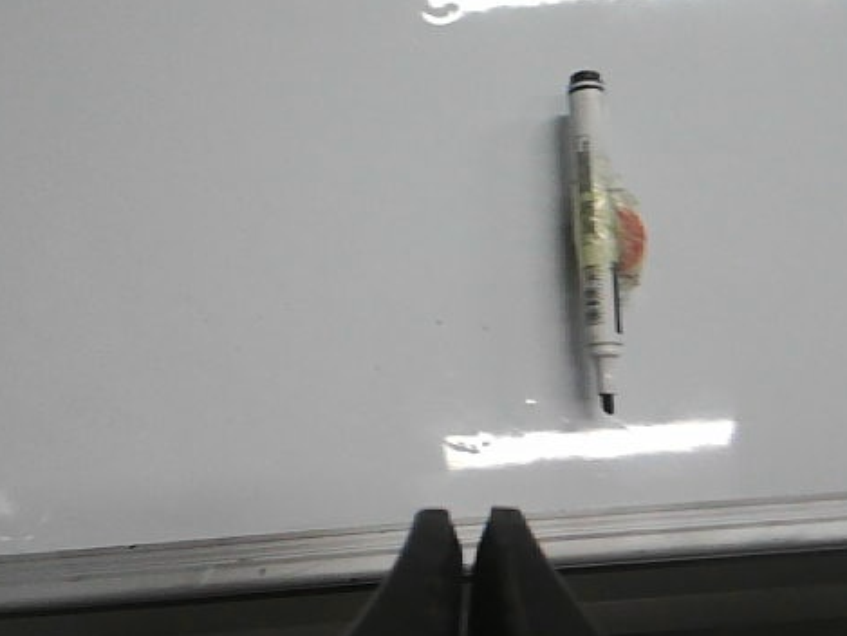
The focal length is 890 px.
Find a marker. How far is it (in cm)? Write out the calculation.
Location: (595, 212)
Edge pixels: (586, 71), (605, 412)
Span in the image = sqrt((605 - 586)^2 + (412 - 71)^2) = 342 px
Physical span: about 13.4 cm
Distance from the camera = focal length * physical span / span in the image = 890 * 13.4 / 342 = 34.9 cm
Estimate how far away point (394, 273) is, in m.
0.358
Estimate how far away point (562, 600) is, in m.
0.090
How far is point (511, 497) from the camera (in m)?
0.350
